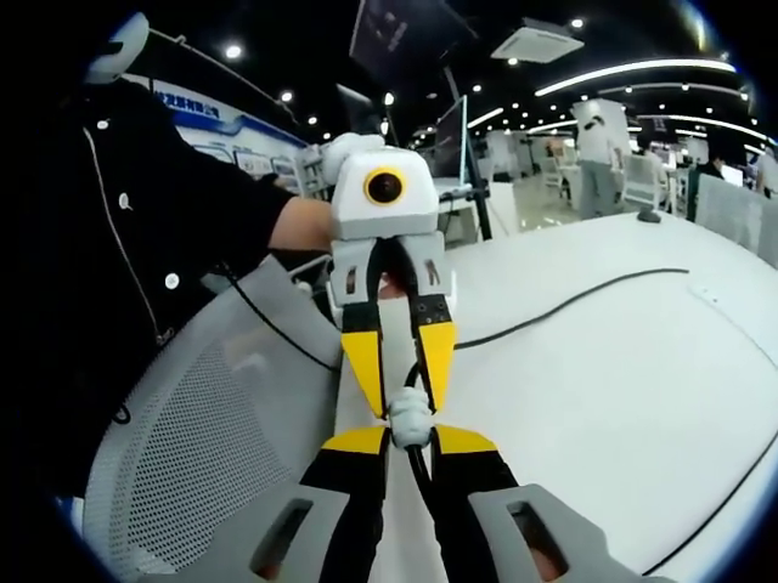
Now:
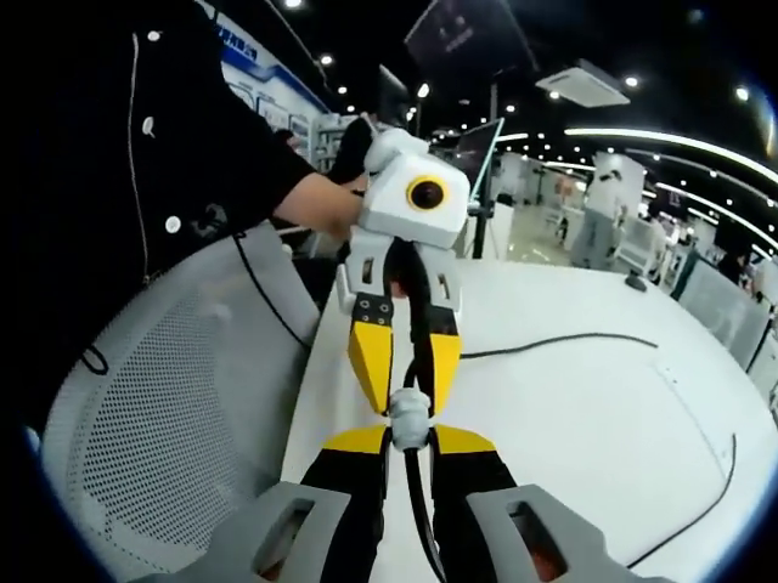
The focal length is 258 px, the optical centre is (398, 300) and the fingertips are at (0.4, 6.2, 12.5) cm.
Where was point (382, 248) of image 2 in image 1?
[364, 253]
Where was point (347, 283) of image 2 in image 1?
[333, 299]
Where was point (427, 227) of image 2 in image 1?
[399, 219]
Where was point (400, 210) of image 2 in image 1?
[366, 211]
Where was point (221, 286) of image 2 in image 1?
[237, 332]
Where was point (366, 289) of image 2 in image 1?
[350, 299]
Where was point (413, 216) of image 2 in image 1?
[381, 213]
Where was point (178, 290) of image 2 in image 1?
[196, 345]
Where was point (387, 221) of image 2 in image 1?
[359, 226]
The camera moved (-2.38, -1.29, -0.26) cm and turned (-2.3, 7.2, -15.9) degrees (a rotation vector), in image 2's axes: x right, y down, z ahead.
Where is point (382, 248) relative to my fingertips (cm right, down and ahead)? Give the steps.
Same point in image 1: (364, 253)
Lens distortion: small
With the camera's turn undone = (364, 253) rotated by (2.3, -7.2, 15.9) degrees = (347, 229)
Parallax in x = 347 − 382 = -35 px
Pixels from centre = 347 − 398 = -51 px
Depth = (focal length × move right − pixels from centre × move ahead) ÷ parallax = (258 × (-2.38) − (-51) × (-0.26)) ÷ (-35) = (-614.04 − 13.26) ÷ (-35) = -627.3 ÷ (-35) = 17.9 cm
Right of the camera = (x − centre x) × depth ÷ focal length = (382 − 398) × 17.9 ÷ 258 = -1.1 cm
Down from the camera = (y − centre y) × depth ÷ focal length = (248 − 300) × 17.9 ÷ 258 = -3.6 cm
From the fingertips = (right, down, depth) − fingertips = (-1.1, -3.6, 17.9) − (0.4, 6.2, 12.5) = (-1.5, -9.8, 5.4) cm
Would closing now pinch that exact spot? no
